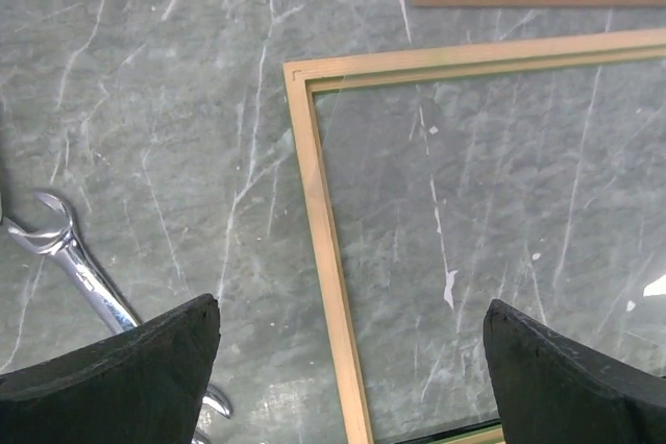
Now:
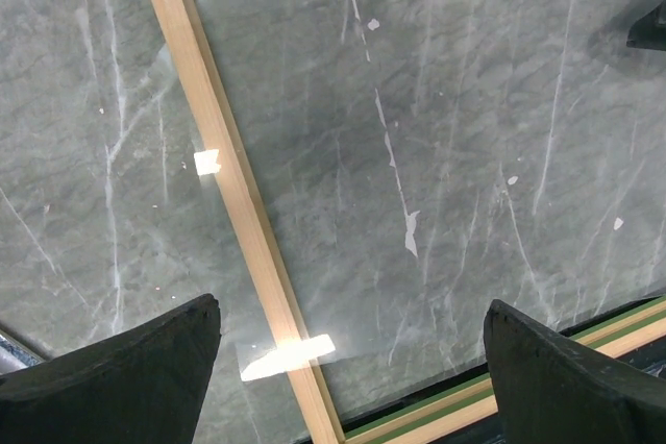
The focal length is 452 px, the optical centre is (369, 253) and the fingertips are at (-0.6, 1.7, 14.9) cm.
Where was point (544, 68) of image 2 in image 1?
[563, 172]
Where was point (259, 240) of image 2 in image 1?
[332, 272]
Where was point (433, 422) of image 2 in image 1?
out of view
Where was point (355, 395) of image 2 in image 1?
[389, 424]
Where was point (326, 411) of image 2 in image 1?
[365, 430]
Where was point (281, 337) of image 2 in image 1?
[338, 358]
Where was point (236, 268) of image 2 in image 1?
[308, 295]
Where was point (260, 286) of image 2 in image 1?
[328, 310]
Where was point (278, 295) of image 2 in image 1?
[341, 320]
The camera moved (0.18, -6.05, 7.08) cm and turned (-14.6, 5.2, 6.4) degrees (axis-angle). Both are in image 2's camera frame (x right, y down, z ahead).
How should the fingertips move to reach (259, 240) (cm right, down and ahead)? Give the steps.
In image 1: (332, 272)
Lens distortion: small
Corrected for the turn = (332, 272) rotated by (14.6, -5.2, -6.4) degrees = (285, 162)
Parallax in y = 162 - 240 = -78 px
Pixels from centre = 162 - 253 = -91 px
Depth = (focal length · move down - pixels from centre · move ahead) / parallax = (452 · (-6.05) - (-91) · 7.08) / (-78) = (-2734.6 - (-644.28)) / (-78) = -2090.32 / (-78) = 26.8 cm
Right of the camera = (x - centre x) · depth / focal length = (259 - 369) · 26.8 / 452 = -6.5 cm
Down from the camera = (y - centre y) · depth / focal length = (240 - 253) · 26.8 / 452 = -0.8 cm
Offset = (right, down, depth) - fingertips = (-6.5, -0.8, 26.8) - (-0.6, 1.7, 14.9) = (-5.9, -2.5, 11.9) cm
Between the fingers? no
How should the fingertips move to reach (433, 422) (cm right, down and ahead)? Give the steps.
In image 1: out of view, so can't triangulate
Depth ≈ 32.3 cm
Right of the camera = (x - centre x) · depth / focal length = (433 - 369) · 32.3 / 452 = 4.6 cm
Down from the camera = (y - centre y) · depth / focal length = (422 - 253) · 32.3 / 452 = 12.1 cm
Offset = (right, down, depth) - fingertips = (4.6, 12.1, 32.3) - (-0.6, 1.7, 14.9) = (5.2, 10.4, 17.4) cm
Between the fingers? no
